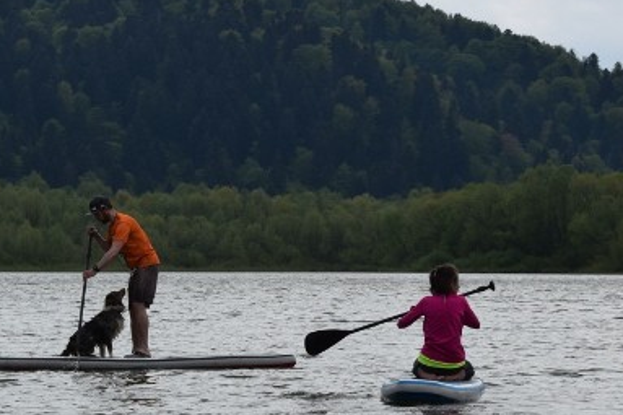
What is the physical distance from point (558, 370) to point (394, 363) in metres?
4.25

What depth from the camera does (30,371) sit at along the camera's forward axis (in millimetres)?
34643

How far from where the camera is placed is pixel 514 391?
3236 cm

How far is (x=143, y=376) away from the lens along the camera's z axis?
111 ft

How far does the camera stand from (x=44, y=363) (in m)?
32.7

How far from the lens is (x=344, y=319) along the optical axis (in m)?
75.3

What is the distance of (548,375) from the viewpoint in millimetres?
37271

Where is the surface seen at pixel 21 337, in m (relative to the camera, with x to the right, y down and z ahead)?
(-8.40, 3.77, 54.36)

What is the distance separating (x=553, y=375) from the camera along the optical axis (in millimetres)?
37278

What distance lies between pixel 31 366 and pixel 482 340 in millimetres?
24020

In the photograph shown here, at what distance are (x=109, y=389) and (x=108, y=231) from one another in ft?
10.2

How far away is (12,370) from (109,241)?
338 centimetres

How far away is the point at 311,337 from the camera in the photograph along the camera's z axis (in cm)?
3380

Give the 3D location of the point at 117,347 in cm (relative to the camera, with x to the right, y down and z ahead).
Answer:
(-491, 355, 4772)

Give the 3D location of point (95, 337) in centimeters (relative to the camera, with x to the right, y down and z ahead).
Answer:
(-381, 229, 3309)

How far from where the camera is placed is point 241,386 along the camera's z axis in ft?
107
